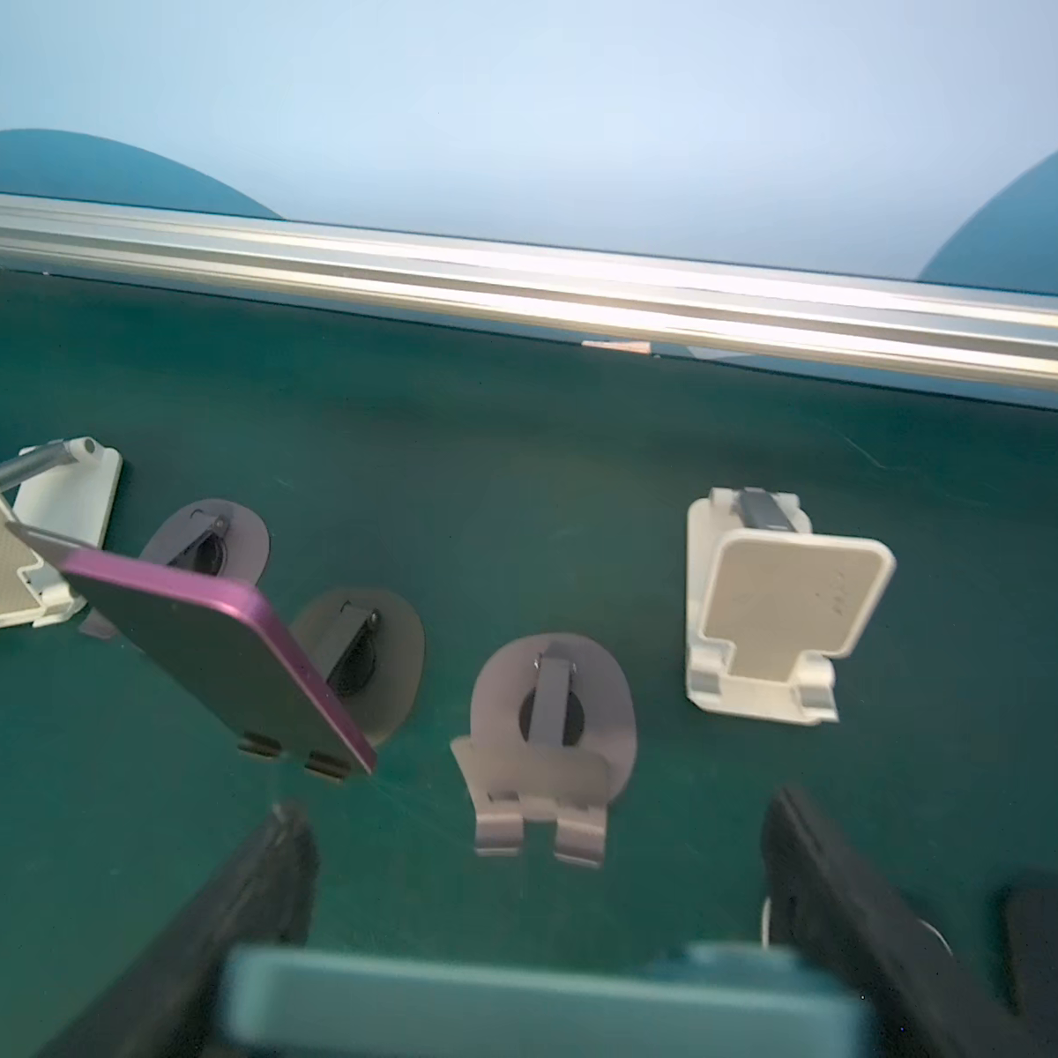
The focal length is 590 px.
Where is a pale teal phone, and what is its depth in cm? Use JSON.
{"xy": [533, 999], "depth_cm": 6.0}
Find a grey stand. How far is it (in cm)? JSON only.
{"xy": [553, 724], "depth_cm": 27.0}
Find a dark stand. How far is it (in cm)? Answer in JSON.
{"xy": [359, 659], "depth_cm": 32.2}
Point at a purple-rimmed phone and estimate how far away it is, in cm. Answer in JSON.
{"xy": [222, 659], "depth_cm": 20.0}
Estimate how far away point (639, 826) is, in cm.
27.5
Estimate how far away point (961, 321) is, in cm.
28.7
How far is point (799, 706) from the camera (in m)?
0.283
